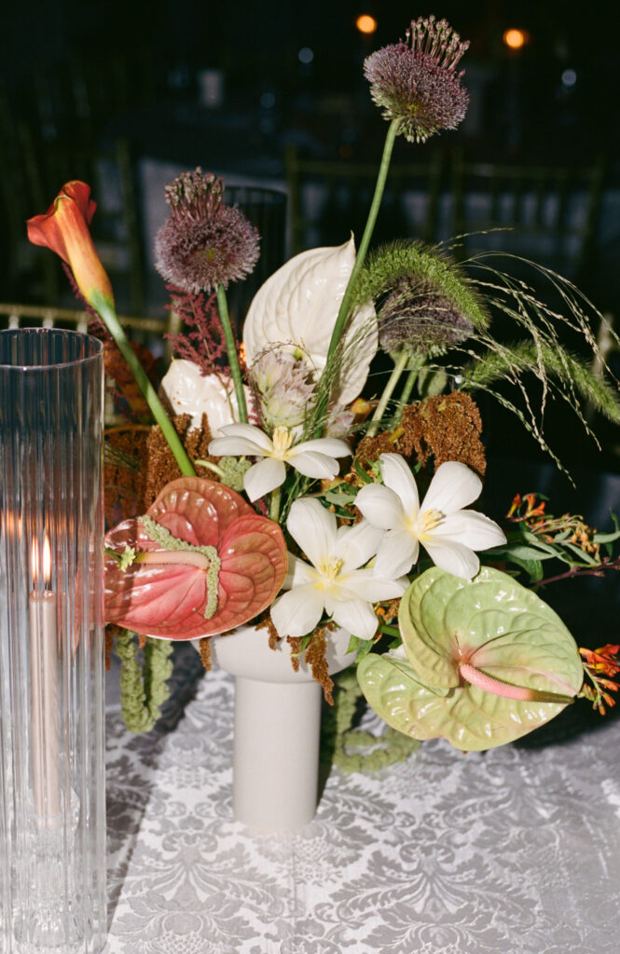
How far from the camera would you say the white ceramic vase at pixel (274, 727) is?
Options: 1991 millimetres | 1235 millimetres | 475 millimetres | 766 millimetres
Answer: 1235 millimetres
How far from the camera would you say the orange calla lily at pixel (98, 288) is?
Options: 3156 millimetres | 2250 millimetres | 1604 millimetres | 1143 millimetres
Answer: 1143 millimetres
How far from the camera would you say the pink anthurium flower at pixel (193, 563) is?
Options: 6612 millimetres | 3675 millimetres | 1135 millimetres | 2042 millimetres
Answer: 1135 millimetres
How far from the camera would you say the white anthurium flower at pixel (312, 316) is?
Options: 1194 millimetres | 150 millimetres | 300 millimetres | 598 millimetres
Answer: 1194 millimetres
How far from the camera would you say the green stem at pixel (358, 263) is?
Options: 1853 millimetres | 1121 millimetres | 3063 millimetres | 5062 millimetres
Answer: 1121 millimetres
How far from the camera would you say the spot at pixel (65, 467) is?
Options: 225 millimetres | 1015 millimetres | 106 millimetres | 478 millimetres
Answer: 1015 millimetres
